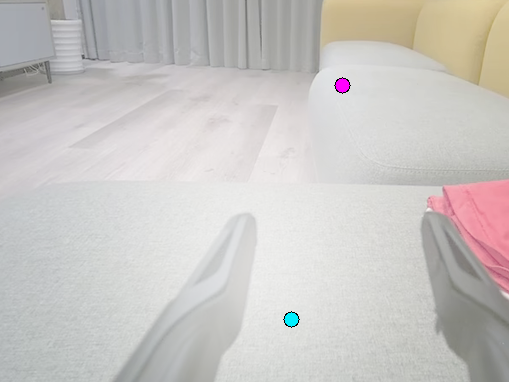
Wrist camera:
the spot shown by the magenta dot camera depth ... 117.1 cm
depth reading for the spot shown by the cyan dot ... 25.5 cm
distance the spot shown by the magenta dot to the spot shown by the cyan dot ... 101.9 cm
